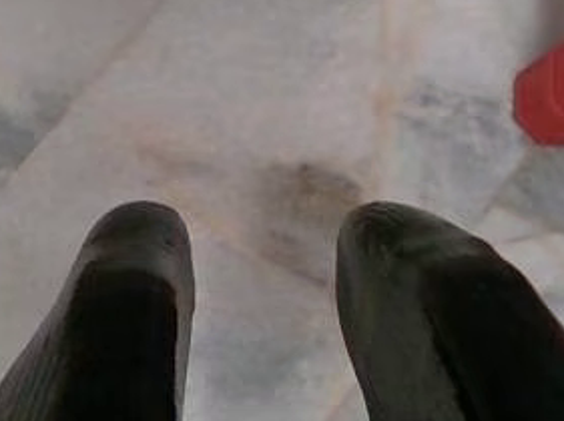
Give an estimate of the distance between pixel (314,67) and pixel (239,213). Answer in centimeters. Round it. Approximately 14 centimeters
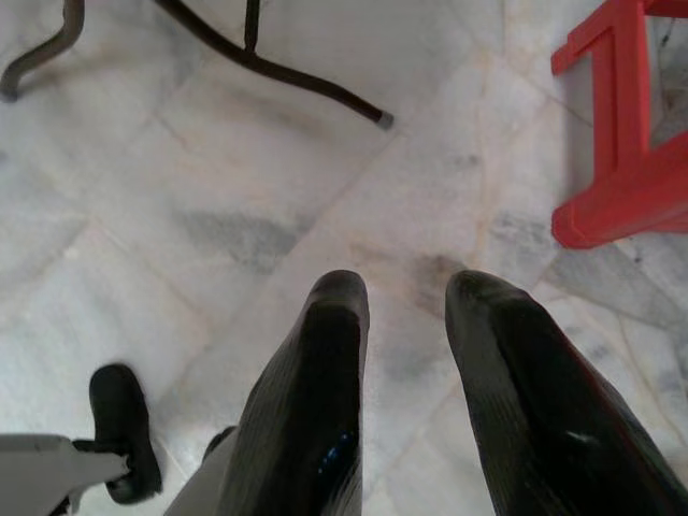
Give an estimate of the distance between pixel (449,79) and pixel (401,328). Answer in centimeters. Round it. Approximately 42 centimeters
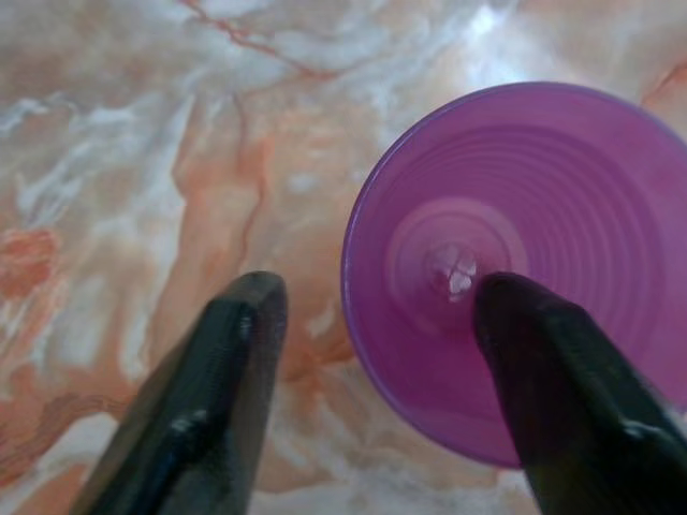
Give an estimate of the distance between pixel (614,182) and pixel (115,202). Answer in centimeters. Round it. Approximately 20 centimeters
